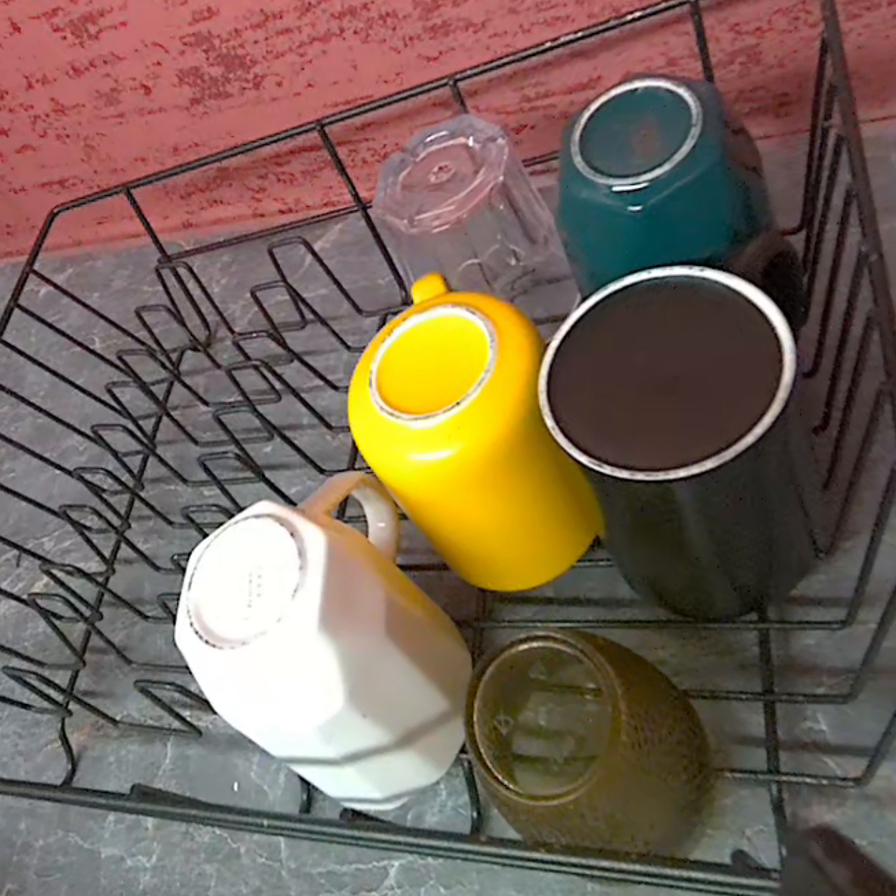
In real life, the dark mug @ x=671, y=360 is about 121 millimeters long.
Measured from the camera, the dish rack is 500 millimeters away.
To grasp the dark mug @ x=671, y=360, the gripper must open about 66 millimeters.
Seen from the camera, the white mug @ x=323, y=651 lies at a depth of 297 millimeters.
